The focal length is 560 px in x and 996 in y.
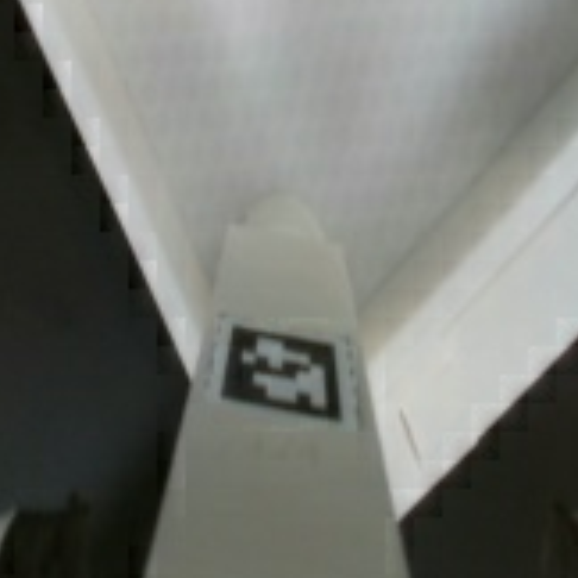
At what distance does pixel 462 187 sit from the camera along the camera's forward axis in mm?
180

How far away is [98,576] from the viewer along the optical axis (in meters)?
0.202

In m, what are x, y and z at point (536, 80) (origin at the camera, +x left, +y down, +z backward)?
(-0.076, -0.036, -0.174)

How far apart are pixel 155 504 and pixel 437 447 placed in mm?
97

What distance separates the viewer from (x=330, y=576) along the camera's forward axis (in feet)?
0.222

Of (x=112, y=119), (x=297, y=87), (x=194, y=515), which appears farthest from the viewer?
(x=297, y=87)

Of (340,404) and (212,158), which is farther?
(212,158)

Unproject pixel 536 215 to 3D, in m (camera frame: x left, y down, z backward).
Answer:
(-0.067, -0.011, -0.154)

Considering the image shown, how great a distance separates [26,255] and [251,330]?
0.106 m

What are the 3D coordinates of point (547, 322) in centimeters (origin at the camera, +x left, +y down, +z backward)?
(-7.2, 0.5, -15.9)

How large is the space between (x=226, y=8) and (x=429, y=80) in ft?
0.210

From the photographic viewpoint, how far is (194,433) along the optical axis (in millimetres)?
72

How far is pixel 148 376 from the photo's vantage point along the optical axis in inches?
7.48

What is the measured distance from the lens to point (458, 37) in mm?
172

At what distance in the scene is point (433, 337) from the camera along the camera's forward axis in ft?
0.524

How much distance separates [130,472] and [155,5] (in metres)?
0.089

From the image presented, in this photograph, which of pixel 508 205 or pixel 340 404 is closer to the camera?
pixel 340 404

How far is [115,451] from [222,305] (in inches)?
3.67

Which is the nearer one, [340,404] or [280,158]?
[340,404]

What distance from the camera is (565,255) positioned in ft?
0.510

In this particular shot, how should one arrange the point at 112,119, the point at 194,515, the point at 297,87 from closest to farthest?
the point at 194,515 < the point at 112,119 < the point at 297,87

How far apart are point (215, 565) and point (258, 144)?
0.399 feet

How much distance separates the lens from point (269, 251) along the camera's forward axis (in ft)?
0.468
